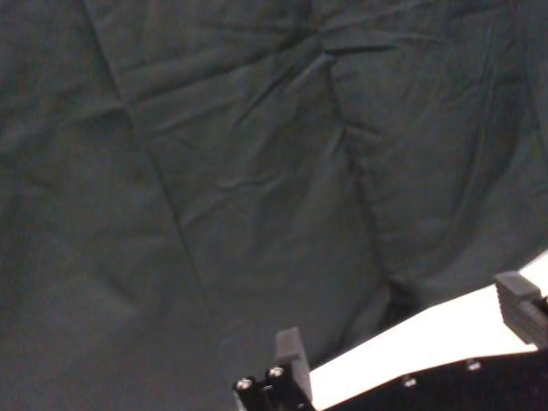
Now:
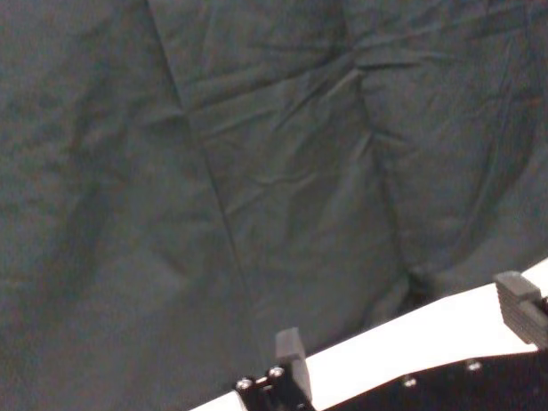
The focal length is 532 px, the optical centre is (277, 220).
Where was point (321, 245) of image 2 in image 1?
[294, 255]
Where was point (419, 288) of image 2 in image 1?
[402, 298]
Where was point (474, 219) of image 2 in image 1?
[460, 218]
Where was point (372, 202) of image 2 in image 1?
[348, 204]
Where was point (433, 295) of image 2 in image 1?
[419, 305]
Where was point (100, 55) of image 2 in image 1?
[15, 37]
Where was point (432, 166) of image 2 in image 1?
[413, 162]
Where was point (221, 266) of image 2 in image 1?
[178, 287]
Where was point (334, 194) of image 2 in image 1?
[305, 197]
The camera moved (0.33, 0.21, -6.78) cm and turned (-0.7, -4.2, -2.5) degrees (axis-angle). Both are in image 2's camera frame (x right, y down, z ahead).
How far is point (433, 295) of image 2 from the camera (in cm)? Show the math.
Match in image 1: (419, 305)
Lens distortion: small
Without the rotation = (419, 305) rotated by (0.7, 4.2, 2.5) degrees = (458, 307)
Parallax in x = 458 - 433 = 25 px
Pixels from centre = 458 - 277 = 181 px
Depth = (focal length * move right - pixels from centre * move ahead) / parallax = (532 * 0.33 - 181 * (-6.78)) / 25 = (175.56 - (-1227.18)) / 25 = 1402.74 / 25 = 56.1 cm
